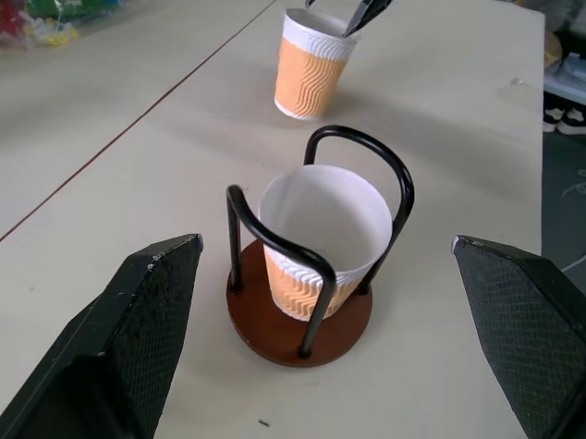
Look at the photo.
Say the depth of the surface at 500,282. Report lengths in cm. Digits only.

8.0

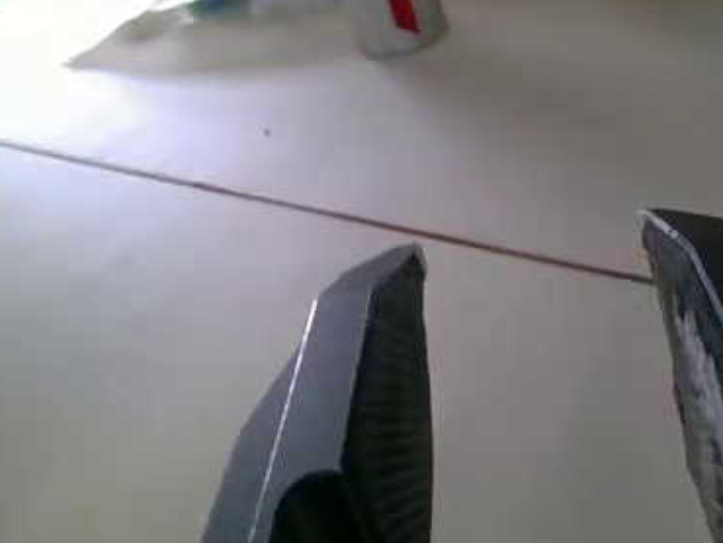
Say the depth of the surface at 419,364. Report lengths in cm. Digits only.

9.2

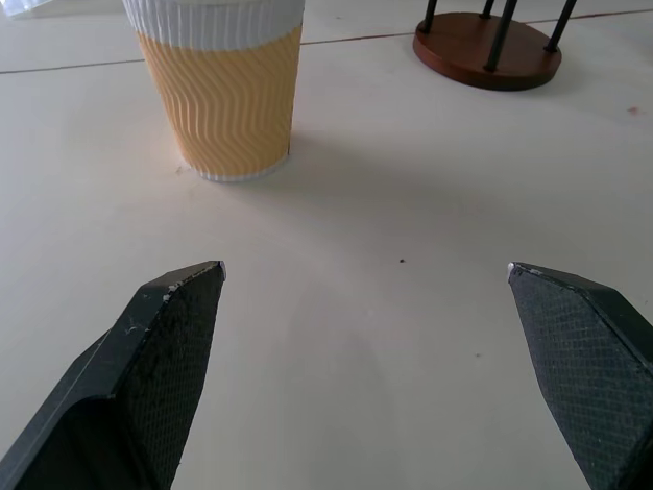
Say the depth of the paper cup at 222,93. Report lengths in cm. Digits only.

16.0

